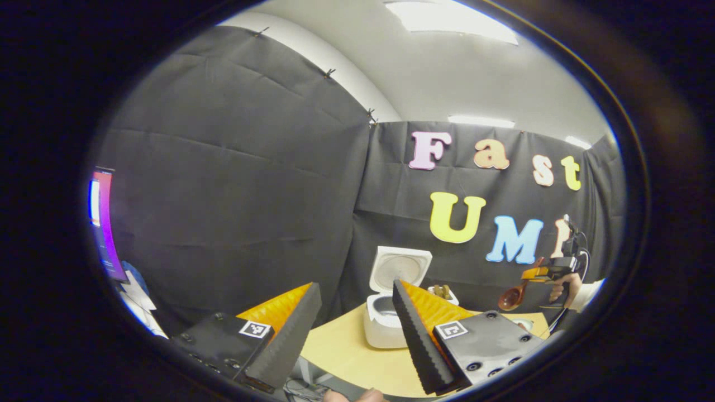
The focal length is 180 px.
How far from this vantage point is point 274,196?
0.745 m

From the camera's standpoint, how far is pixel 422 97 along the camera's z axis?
237.9 cm

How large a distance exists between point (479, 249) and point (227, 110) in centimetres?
149.3

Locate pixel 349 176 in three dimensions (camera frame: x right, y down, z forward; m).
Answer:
(-0.058, -0.219, 1.226)

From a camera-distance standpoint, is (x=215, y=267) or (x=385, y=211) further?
(x=385, y=211)

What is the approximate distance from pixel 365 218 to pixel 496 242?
905mm

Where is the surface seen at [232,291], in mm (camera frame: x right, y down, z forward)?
(-552, 434, 544)

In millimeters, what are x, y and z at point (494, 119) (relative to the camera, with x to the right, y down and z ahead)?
(2391, -1693, 2102)

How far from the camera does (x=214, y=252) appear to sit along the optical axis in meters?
0.497

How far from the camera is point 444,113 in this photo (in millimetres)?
2600

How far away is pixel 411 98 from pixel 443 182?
8.005 ft

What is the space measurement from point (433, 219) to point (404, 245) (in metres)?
0.268

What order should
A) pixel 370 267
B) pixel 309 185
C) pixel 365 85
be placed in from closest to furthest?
pixel 309 185, pixel 370 267, pixel 365 85

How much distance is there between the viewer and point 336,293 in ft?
3.896

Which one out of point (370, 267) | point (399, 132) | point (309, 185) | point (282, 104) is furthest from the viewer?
point (399, 132)

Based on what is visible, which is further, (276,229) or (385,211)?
(385,211)

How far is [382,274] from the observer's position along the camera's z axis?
73.1 centimetres

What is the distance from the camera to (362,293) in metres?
1.139

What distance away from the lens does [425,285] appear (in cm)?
97.7

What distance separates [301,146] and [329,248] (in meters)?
0.722

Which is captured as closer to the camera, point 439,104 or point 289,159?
point 289,159

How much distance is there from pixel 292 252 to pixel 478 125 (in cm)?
159.1

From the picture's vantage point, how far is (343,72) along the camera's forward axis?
1.766 meters
